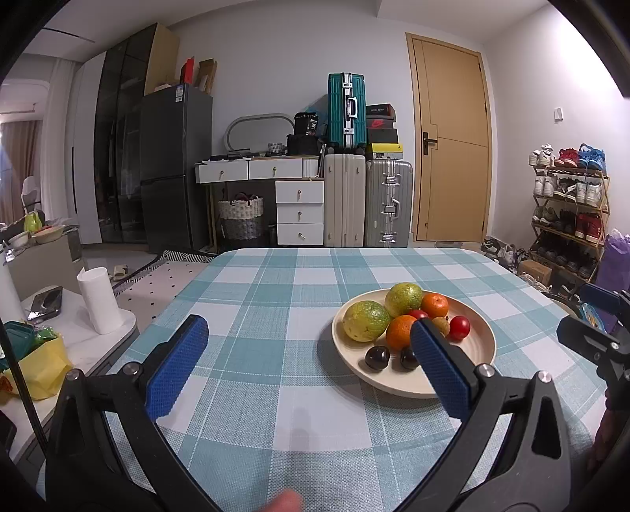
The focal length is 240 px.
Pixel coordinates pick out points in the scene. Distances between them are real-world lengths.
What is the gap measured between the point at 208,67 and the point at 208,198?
1393 mm

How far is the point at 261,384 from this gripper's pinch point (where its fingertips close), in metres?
0.131

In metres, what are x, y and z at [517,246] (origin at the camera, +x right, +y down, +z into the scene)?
(2.002, 0.000, 1.681)

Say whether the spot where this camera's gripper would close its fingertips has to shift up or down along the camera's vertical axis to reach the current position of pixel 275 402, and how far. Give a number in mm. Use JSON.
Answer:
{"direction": "down", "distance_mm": 105}

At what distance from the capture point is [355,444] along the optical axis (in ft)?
0.453

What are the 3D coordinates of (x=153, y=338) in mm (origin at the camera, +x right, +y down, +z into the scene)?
(-199, 118, 247)

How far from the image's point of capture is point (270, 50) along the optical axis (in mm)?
1735

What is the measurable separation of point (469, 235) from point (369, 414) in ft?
8.605

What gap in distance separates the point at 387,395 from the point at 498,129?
2853 mm

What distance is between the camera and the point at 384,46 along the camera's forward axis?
1655 mm

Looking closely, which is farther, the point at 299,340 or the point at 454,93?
the point at 454,93

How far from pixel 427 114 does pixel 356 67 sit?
79.8cm

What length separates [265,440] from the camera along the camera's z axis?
0.142 metres

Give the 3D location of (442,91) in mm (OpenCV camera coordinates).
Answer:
(1309, -1521, 1749)

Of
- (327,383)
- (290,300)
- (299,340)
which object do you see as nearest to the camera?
(327,383)

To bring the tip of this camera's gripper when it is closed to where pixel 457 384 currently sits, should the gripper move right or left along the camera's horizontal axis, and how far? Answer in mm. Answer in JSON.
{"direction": "right", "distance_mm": 50}

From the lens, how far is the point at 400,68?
172.0 cm

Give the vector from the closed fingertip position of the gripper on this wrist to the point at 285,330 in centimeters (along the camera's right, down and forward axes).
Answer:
(-2.9, 7.1, 16.1)

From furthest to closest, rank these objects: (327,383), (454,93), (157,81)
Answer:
(454,93)
(157,81)
(327,383)

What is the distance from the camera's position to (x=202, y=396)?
180mm

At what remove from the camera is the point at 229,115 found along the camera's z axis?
1.953 meters

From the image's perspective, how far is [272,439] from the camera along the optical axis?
0.144 m

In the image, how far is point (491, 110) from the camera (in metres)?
1.715

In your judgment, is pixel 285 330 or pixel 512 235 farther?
pixel 512 235

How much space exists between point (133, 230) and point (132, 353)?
2295 millimetres

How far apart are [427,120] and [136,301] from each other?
2.703 metres

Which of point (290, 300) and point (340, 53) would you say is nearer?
point (290, 300)
